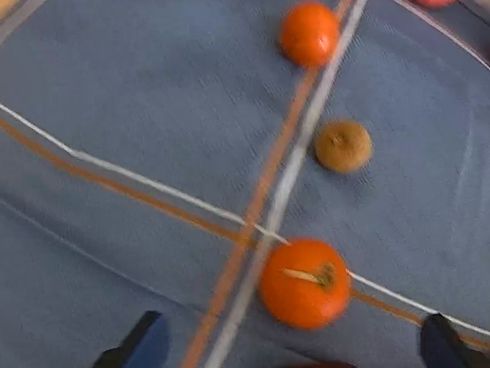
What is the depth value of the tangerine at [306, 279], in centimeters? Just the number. 12.1
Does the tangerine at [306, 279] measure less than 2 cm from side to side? No.
